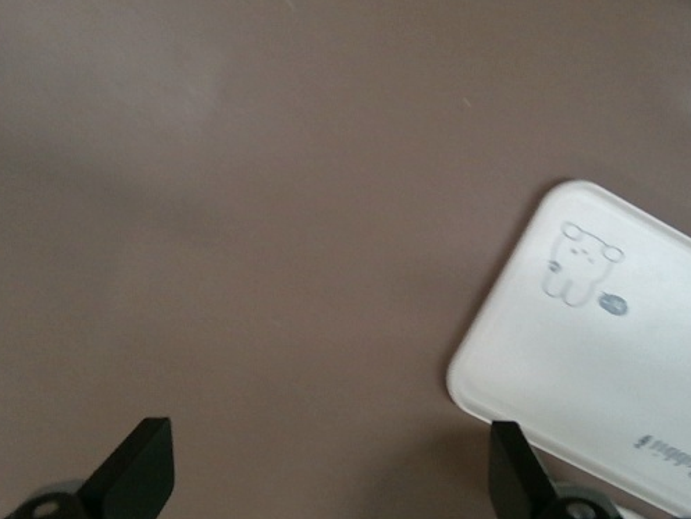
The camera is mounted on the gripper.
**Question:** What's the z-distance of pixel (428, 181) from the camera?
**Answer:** About 44.9 cm.

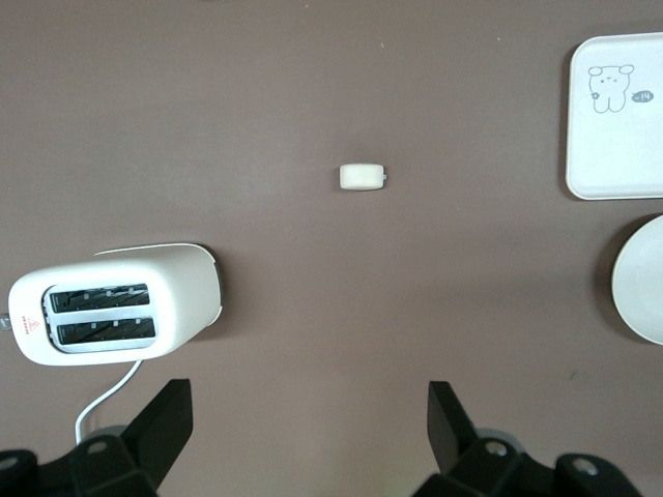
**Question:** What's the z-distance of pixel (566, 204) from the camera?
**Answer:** About 58.7 cm.

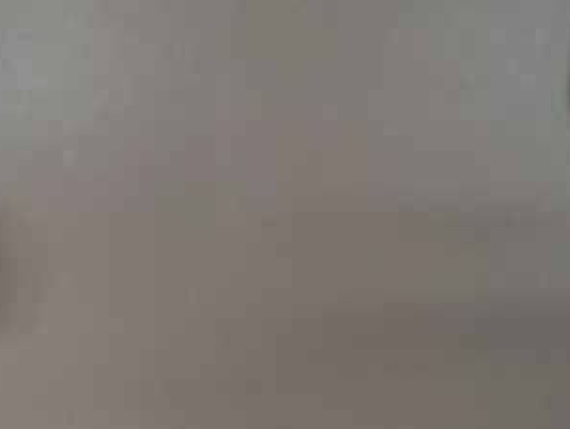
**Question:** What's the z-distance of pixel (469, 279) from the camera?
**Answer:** About 63.8 cm.

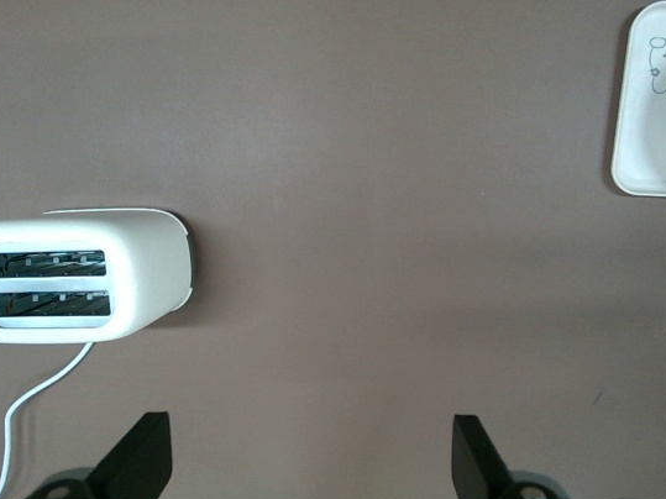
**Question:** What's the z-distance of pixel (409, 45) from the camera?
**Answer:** About 58.4 cm.

